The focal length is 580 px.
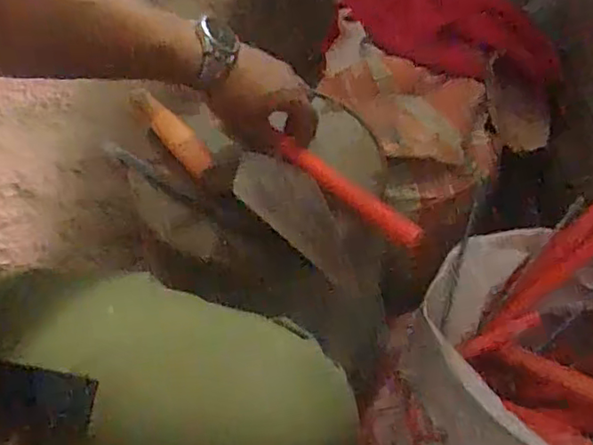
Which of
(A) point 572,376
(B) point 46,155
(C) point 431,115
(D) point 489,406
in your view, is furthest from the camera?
(B) point 46,155

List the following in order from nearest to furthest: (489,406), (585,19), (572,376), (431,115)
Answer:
(489,406) → (572,376) → (431,115) → (585,19)

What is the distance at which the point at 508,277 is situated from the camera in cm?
70.5

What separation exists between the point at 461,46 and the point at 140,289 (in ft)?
2.588

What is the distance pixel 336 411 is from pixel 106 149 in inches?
35.71

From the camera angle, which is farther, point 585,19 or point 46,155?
point 46,155

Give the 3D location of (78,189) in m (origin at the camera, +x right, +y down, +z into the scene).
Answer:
(-0.400, -0.061, 1.065)

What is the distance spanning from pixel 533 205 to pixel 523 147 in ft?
0.336

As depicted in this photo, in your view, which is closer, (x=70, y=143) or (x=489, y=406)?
(x=489, y=406)

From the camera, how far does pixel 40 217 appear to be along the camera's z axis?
39.29 inches

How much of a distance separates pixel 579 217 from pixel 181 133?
46.9 cm

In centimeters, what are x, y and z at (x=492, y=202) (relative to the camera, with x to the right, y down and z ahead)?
(35.5, -3.6, 104.6)

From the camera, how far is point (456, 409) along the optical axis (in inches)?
26.06

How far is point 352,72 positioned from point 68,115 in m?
0.680

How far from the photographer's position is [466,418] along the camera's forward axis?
65.3 cm

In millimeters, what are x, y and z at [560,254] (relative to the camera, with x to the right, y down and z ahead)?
(316, 38, 692)

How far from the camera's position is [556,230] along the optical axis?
0.693 metres

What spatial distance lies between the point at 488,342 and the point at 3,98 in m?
1.056

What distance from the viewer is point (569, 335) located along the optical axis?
0.674 m

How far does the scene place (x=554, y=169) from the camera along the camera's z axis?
992 mm

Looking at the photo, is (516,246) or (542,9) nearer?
(516,246)

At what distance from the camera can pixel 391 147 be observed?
33.09 inches

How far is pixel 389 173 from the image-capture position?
32.75 inches
